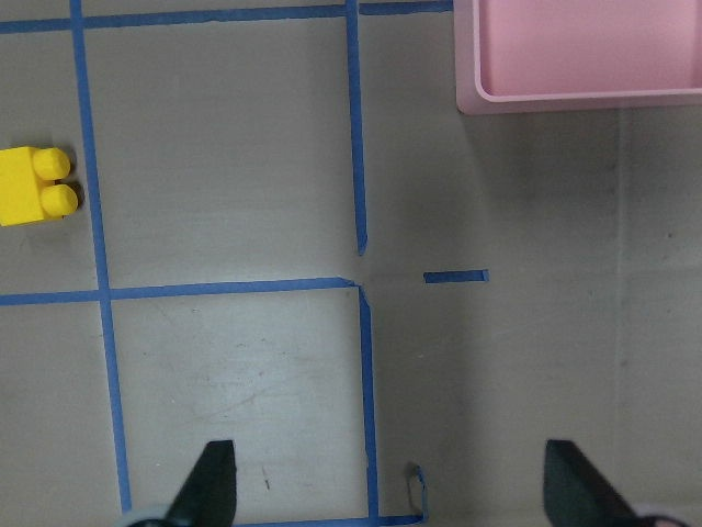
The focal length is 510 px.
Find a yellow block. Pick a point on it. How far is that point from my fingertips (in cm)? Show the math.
Where the fingertips would meet: at (393, 447), depth ≈ 16.0 cm
Yellow block: at (33, 198), depth ≈ 43.0 cm
Forward = object depth - fingertip depth = 43.0 - 16.0 = 27.0 cm
Right of the fingertips ≈ -28.6 cm
Down from the fingertips ≈ -11.3 cm
Total distance = sqrt(forward^2 + right^2 + down^2) = sqrt(27.0^2 + (-28.6)^2 + (-11.3)^2) = 40.9 cm
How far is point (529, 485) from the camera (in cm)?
50.0
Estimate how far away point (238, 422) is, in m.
0.488
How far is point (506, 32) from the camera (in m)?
0.445
